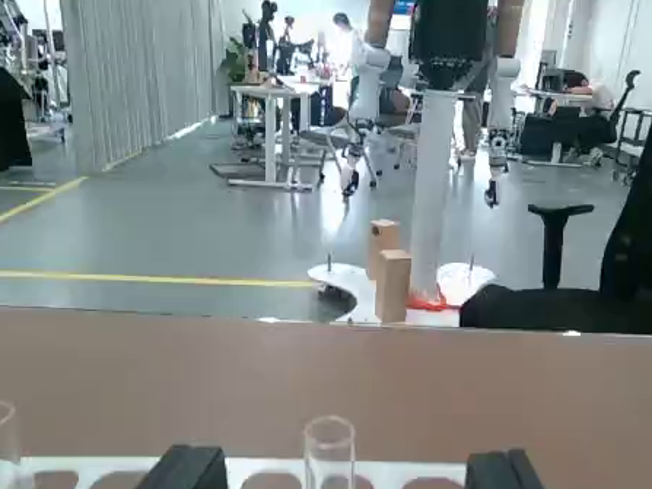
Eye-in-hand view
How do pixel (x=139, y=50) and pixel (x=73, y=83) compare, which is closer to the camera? pixel (x=73, y=83)
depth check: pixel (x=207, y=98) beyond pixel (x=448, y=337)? yes
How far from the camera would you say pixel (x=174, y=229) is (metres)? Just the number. 3.43
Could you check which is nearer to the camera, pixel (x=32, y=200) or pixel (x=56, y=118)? pixel (x=32, y=200)
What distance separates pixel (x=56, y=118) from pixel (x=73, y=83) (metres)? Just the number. 2.70
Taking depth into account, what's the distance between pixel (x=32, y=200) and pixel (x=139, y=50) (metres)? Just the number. 2.26
